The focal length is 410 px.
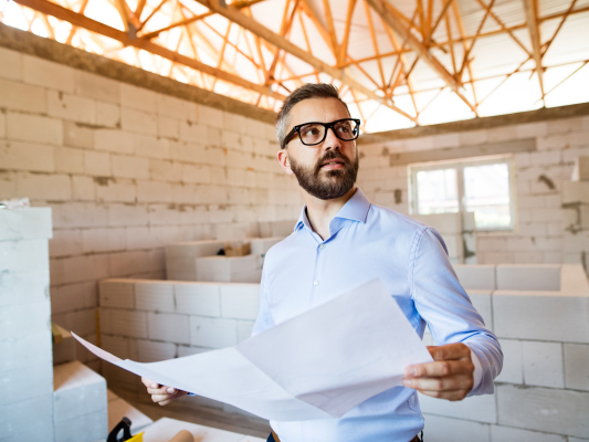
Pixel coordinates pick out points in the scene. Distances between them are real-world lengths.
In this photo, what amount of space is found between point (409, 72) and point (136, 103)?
14.5 ft

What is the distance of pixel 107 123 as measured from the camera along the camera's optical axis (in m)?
4.99

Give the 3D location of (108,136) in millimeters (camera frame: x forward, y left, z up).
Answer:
(4993, 2227, 1014)

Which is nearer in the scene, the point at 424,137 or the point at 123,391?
the point at 123,391

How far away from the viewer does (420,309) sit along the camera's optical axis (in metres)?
1.00

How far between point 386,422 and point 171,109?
5.58 m

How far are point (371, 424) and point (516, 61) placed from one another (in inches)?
333

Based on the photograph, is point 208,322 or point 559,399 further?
point 208,322

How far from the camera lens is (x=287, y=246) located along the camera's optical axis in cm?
133

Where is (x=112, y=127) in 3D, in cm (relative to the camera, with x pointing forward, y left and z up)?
(504, 221, 113)

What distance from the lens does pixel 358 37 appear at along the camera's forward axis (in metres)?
7.51

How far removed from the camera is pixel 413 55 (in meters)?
7.86

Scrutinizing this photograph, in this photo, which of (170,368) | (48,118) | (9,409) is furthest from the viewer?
(48,118)

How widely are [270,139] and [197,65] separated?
2435mm

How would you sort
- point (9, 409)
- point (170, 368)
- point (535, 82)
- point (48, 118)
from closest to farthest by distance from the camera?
point (170, 368)
point (9, 409)
point (48, 118)
point (535, 82)

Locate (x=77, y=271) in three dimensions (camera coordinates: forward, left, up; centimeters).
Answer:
(460, 239, -56)

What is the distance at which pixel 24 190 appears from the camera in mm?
4165

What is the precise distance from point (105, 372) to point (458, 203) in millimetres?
7770

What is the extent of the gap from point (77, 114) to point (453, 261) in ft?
15.3

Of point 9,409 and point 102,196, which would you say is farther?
point 102,196

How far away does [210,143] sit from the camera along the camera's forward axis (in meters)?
6.48

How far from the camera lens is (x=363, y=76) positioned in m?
8.72

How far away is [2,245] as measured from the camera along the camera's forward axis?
242cm
